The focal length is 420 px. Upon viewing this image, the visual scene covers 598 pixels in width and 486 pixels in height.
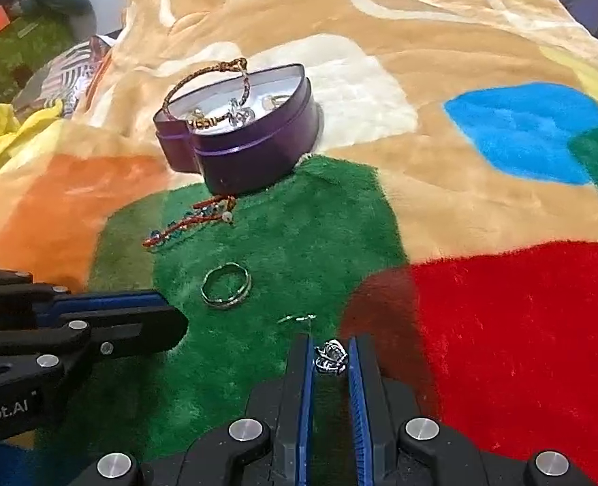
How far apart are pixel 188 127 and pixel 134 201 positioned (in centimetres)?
5.6

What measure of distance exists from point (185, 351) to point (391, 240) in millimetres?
91

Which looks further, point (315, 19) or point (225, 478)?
point (315, 19)

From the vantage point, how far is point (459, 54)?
265 mm

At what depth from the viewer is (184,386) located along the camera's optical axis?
0.142m

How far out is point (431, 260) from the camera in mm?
152

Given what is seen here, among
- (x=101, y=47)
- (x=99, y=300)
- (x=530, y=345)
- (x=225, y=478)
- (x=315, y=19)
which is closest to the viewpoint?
(x=225, y=478)

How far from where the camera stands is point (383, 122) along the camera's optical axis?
233 millimetres

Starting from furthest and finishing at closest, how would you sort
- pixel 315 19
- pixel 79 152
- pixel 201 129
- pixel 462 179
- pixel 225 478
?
pixel 315 19, pixel 79 152, pixel 201 129, pixel 462 179, pixel 225 478

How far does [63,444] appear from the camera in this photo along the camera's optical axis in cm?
12.8

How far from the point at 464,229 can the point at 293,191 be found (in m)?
0.085

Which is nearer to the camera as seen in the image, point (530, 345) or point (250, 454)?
point (250, 454)

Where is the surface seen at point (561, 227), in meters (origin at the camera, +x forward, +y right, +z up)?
(0.143, 0.103, 0.006)

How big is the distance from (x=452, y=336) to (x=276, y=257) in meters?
0.079

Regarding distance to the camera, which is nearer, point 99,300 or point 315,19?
point 99,300

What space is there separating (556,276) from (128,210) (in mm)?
214

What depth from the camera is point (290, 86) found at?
0.842ft

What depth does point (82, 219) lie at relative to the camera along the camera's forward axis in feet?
0.677

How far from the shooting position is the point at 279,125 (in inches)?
8.02

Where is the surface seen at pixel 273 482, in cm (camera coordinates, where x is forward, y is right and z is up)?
(6.5, -0.5, -4.2)

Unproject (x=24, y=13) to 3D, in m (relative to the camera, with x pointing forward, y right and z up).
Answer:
(1.254, -1.137, 0.924)

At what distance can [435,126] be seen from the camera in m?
0.218

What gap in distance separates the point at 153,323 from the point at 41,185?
14.6cm
